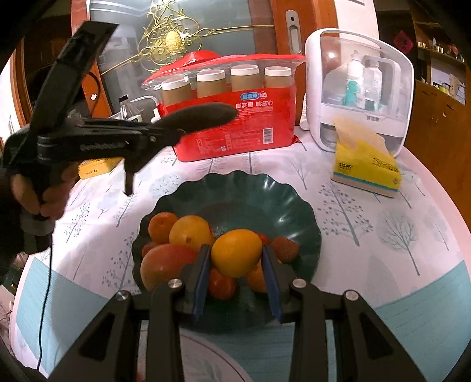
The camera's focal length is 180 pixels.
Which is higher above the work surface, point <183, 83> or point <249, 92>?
point <183, 83>
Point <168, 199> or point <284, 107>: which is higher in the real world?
point <284, 107>
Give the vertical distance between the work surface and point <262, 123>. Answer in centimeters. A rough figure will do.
7
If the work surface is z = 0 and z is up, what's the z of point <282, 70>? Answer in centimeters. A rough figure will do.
18
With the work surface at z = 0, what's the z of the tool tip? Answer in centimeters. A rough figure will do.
8
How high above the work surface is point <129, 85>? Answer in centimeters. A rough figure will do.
22
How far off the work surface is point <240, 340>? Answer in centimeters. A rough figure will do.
0
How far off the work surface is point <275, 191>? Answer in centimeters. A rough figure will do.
2
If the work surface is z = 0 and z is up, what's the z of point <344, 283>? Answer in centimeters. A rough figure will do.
0
